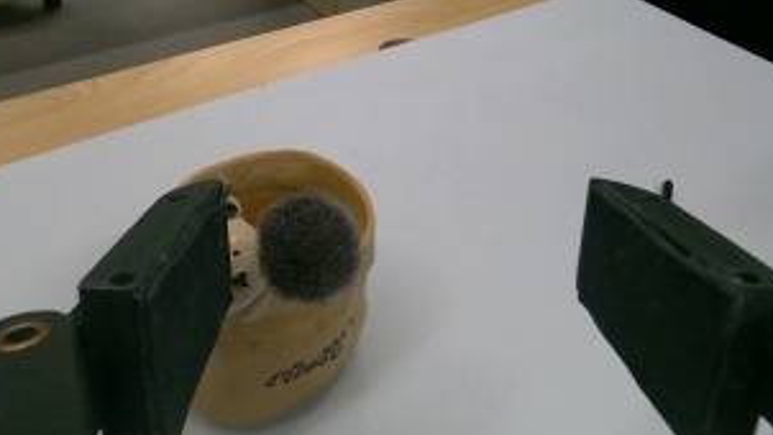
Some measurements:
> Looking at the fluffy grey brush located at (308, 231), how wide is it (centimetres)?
2.1 centimetres
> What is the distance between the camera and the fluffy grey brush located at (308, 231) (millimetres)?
117 millimetres
